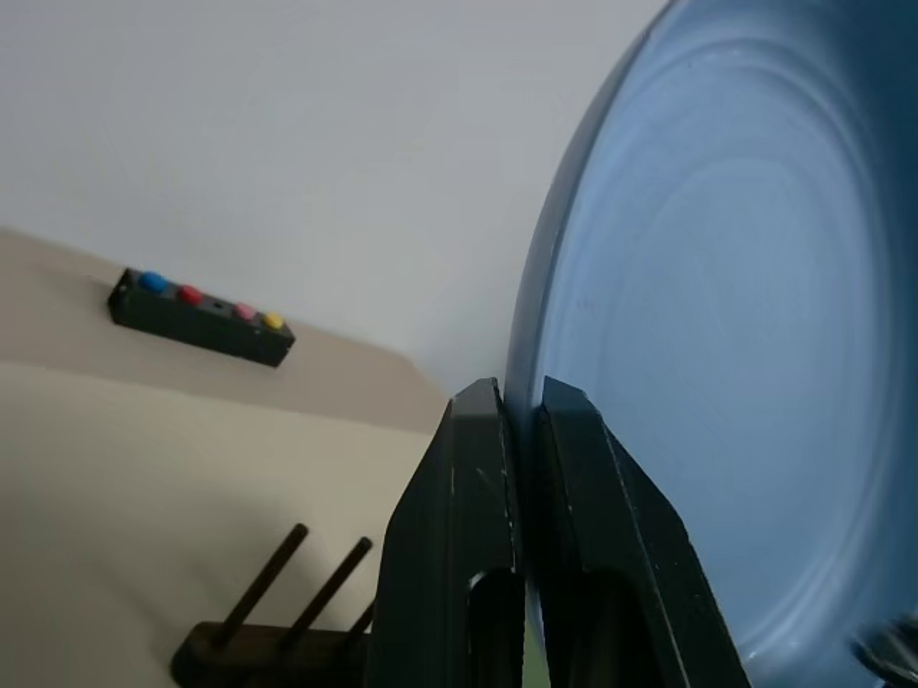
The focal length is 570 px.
i need the depth for the black button box Around 0.519 m.
0.06 m of clearance, enough for the black button box? Answer yes or no. Yes.
Need the black button box's length. Around 0.170 m.
